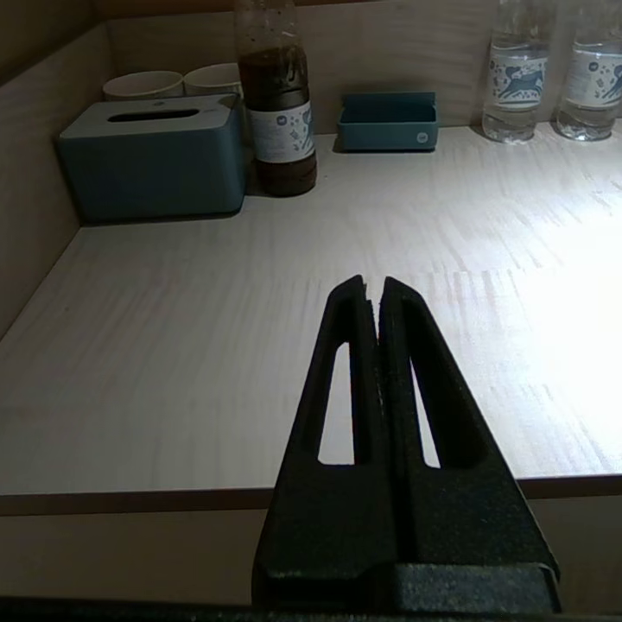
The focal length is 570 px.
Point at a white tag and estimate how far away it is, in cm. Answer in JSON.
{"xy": [281, 128], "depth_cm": 53.6}
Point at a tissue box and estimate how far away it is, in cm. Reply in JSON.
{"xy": [150, 149], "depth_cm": 51.1}
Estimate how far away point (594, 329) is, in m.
0.40
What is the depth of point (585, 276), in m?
0.45
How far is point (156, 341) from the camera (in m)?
0.41
